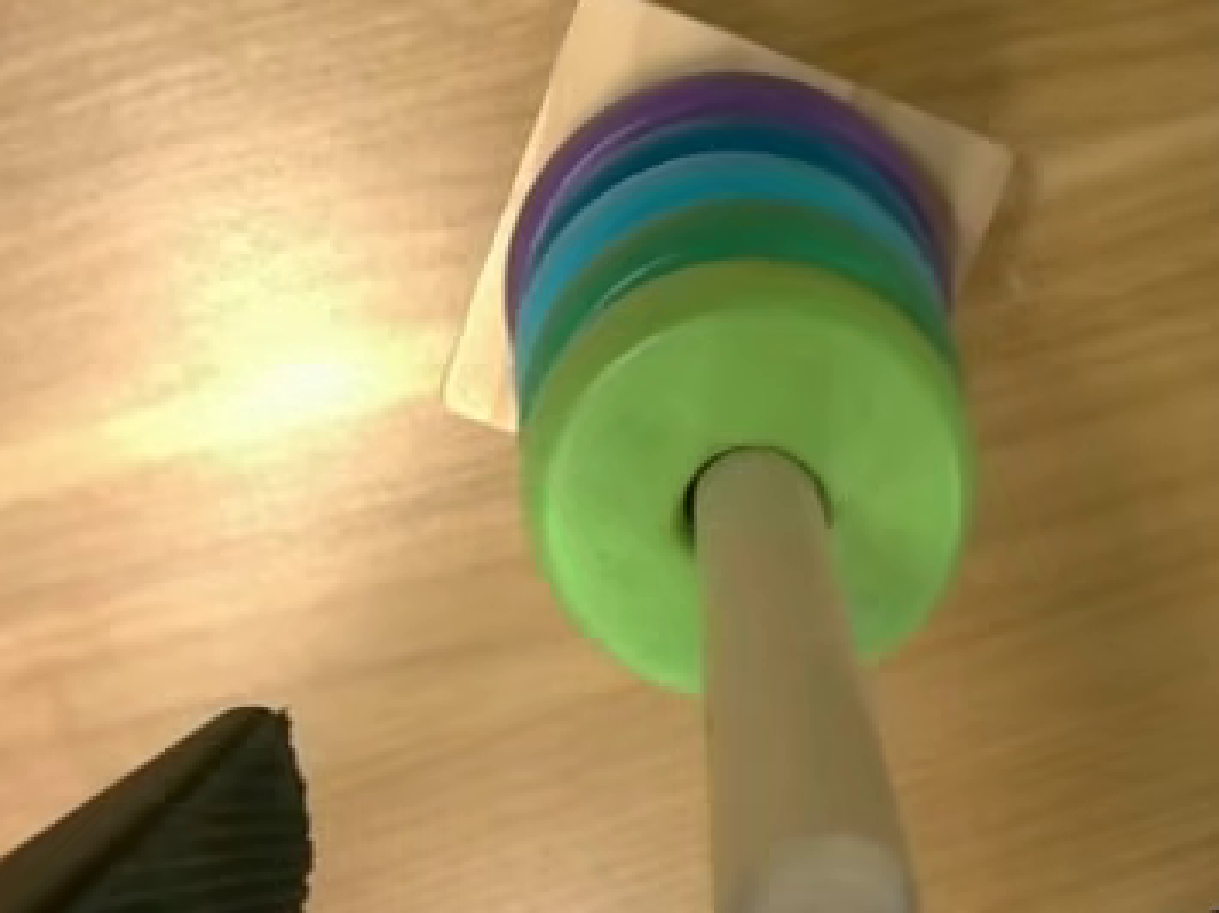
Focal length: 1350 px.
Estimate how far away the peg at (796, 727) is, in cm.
10.4
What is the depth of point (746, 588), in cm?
12.2
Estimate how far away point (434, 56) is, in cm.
25.1
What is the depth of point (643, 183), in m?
0.19
